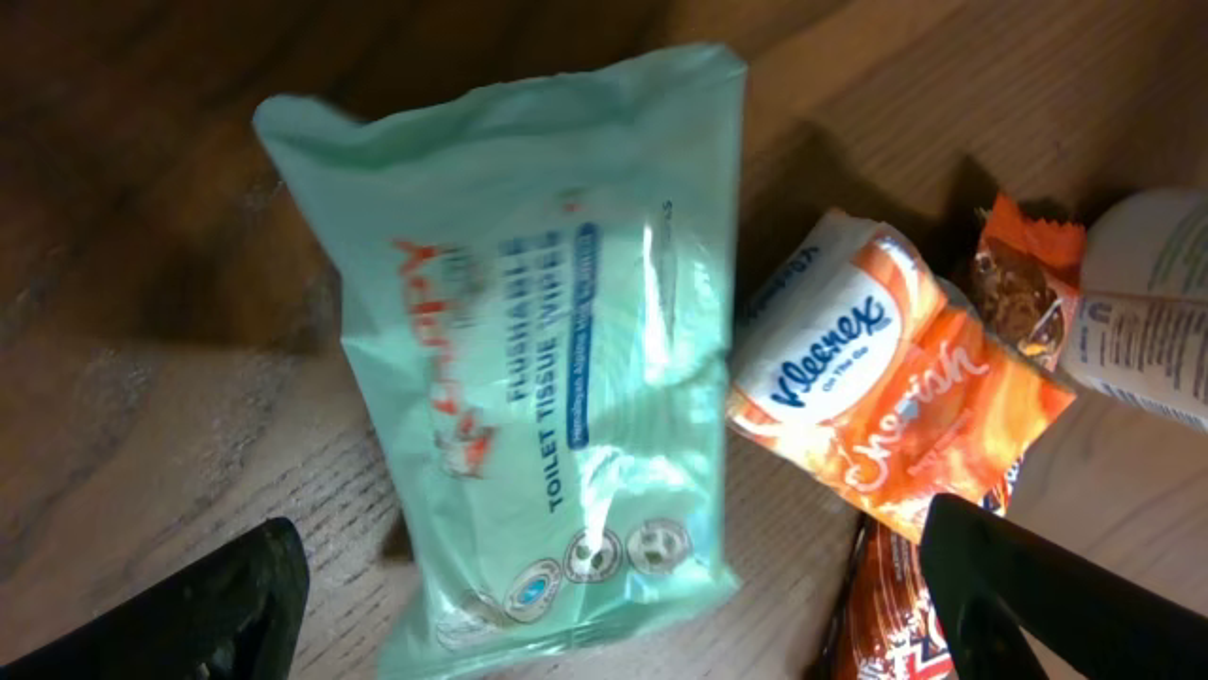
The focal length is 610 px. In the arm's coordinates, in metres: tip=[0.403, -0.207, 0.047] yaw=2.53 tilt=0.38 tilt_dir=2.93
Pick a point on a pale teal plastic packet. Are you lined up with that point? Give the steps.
Pale teal plastic packet: pixel (518, 210)
Where the gripper would land: (552, 483)
Offset right in the image ≈ -0.006 m
Offset up in the image ≈ 0.052 m
Image right, in the arm's axes = (cos(yaw), sin(yaw)) = (cos(2.53), sin(2.53)) = (-0.819, 0.574)
Image up, in the arm's axes = (-sin(yaw), cos(yaw)) = (-0.574, -0.819)
Move = offset right · image right + offset up · image up = -0.006 · (-0.819, 0.574) + 0.052 · (-0.574, -0.819) = (-0.025, -0.046) m
Target = tip + move = (0.403, -0.207) + (-0.025, -0.046) = (0.378, -0.253) m
Distance to move = √((-0.025)² + (-0.046)²) = 0.052 m
Lined up (within 0.02 m)? 0.052 ≥ 0.02, so no
